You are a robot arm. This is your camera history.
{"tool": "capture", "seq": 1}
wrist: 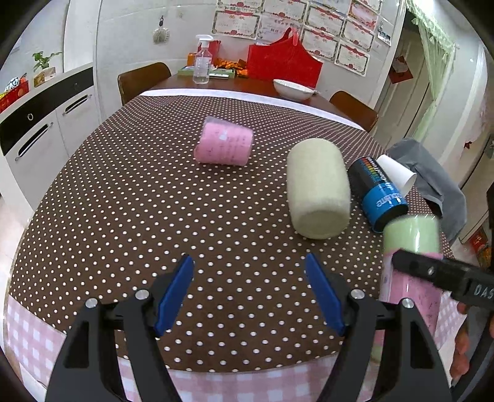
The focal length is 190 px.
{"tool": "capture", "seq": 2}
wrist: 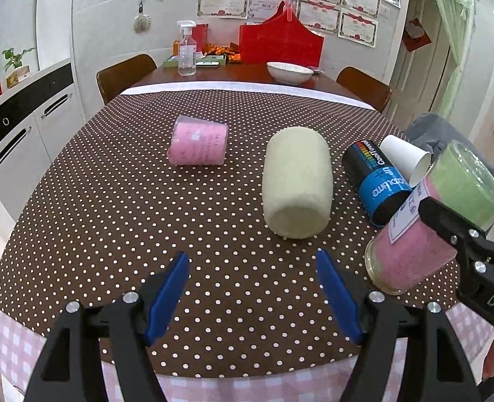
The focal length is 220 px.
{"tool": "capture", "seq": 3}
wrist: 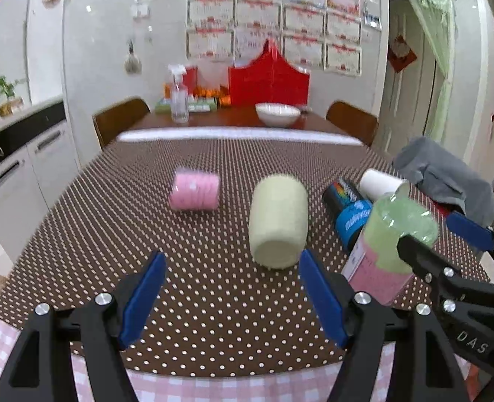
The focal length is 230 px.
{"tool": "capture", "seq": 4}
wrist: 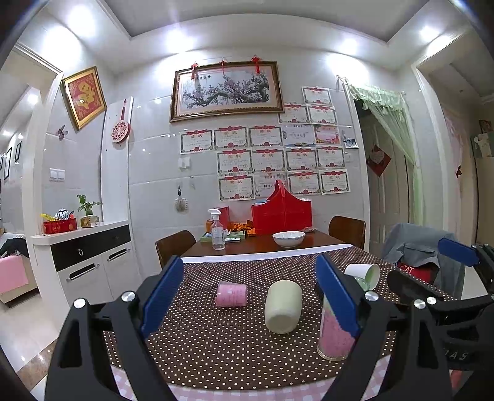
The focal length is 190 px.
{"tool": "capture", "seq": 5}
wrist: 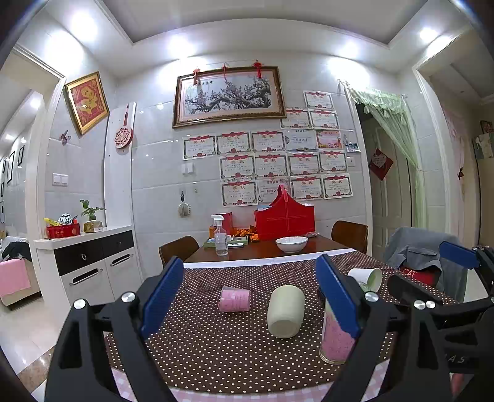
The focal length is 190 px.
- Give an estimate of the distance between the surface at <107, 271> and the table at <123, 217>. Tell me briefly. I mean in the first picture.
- Somewhere around 68 millimetres.
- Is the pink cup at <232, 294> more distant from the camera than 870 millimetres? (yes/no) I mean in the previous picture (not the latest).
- No.
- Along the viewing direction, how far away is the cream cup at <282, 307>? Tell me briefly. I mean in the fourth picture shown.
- Roughly 306 millimetres.
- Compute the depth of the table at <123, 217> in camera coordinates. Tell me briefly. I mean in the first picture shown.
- Roughly 181 millimetres.
